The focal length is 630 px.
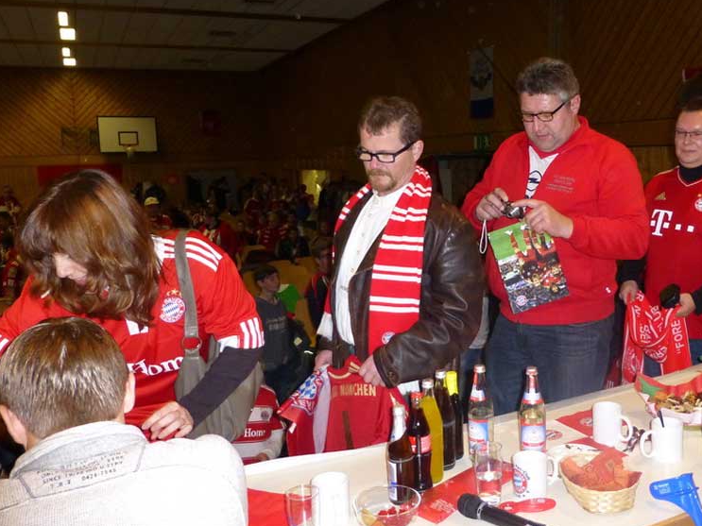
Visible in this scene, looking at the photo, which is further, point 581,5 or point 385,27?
point 385,27

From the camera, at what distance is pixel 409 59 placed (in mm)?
11170

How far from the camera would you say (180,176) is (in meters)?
18.4

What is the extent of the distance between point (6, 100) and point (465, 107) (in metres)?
13.0

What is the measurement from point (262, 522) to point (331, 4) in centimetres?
1128

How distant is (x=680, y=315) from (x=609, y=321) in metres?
0.38

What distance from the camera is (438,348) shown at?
2102mm

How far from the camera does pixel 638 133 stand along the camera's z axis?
696cm

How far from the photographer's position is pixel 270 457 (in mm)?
3160

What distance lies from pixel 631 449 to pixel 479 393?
1.52 ft

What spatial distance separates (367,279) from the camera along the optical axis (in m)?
2.19

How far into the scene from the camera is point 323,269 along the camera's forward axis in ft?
16.9

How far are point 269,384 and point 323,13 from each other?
9806 mm

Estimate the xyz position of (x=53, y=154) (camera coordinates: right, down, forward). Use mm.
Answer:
(-8099, -2958, 17282)

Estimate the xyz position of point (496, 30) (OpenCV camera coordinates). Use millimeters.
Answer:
(2045, -3266, 8843)

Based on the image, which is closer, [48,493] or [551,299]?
[48,493]

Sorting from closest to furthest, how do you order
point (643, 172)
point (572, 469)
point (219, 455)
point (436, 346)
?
point (219, 455) < point (572, 469) < point (436, 346) < point (643, 172)

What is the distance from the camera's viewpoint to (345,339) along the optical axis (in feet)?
7.68

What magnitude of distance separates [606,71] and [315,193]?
954 cm

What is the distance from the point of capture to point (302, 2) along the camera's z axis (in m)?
11.2

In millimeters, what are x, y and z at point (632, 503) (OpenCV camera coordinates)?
(657, 562, 1478)

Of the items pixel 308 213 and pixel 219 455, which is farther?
pixel 308 213

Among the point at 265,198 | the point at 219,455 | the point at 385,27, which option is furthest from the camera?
the point at 265,198
